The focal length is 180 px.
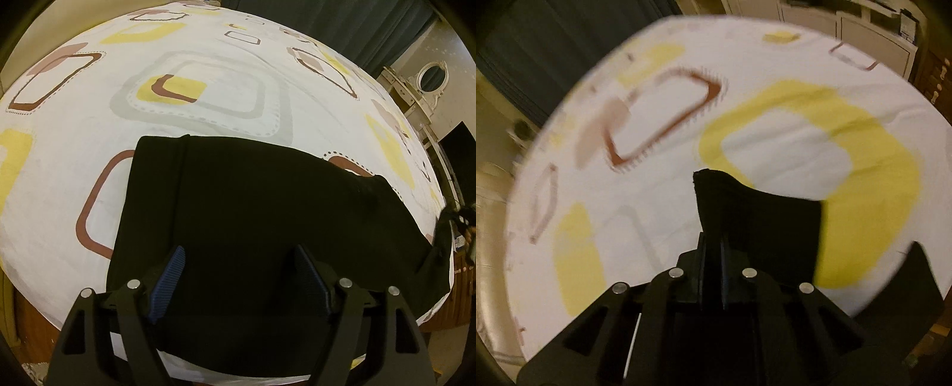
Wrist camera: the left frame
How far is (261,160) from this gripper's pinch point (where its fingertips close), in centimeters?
7.2

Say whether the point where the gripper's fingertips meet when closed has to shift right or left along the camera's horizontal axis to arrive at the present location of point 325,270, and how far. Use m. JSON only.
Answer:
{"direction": "right", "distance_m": 0.044}

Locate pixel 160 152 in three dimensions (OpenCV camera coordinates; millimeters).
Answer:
(-64, -38, 133)

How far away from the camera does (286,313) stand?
0.102 m

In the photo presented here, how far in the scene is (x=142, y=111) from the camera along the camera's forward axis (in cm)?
15.5

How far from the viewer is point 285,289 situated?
11.0cm

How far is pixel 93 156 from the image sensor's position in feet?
0.392

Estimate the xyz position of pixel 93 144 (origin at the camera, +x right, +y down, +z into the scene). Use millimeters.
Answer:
(-136, -52, 124)

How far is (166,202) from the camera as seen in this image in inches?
4.65

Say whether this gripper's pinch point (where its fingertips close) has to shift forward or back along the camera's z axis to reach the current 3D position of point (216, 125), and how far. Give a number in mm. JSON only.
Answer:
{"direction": "forward", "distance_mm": 42}

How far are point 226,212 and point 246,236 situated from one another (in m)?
0.021

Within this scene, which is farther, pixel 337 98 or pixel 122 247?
pixel 337 98

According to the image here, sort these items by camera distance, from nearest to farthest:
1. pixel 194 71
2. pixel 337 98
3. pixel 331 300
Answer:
pixel 331 300 → pixel 194 71 → pixel 337 98

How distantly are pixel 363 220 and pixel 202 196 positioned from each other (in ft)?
0.521

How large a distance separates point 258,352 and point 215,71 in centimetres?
31.9

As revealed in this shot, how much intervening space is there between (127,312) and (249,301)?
7.6 centimetres

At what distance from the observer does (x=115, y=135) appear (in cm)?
13.5

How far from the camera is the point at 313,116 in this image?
0.789 ft

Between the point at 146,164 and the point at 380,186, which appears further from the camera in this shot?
the point at 380,186

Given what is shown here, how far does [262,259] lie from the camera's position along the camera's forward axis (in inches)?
4.58

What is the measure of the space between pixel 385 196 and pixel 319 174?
0.415ft

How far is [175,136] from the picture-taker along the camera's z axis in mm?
153

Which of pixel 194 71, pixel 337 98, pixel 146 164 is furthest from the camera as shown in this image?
pixel 337 98

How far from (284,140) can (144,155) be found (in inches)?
5.73

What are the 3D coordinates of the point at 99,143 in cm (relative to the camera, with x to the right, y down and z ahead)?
(-13.1, -5.2, 12.6)

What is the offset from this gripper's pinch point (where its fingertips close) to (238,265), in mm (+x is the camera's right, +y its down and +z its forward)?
(-1, 7, -19)

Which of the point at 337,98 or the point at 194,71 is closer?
the point at 194,71
